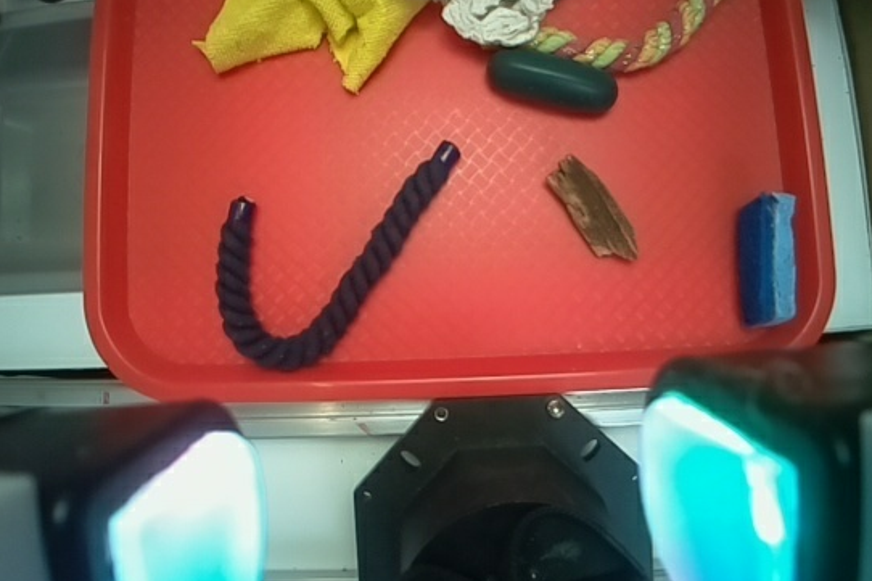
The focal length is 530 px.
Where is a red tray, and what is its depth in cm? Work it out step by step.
Location: (161, 353)
Opposite edges: (87, 142), (817, 121)
Apparent size = sqrt((817 - 87)^2 + (142 - 121)^2) = 730 px
Real size: about 40.4 cm
Distance from the camera = focal length * real size / apparent size = 530 * 40.4 / 730 = 29.3 cm
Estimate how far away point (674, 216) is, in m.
0.292
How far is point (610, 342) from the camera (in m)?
0.285
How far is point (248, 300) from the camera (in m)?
0.283
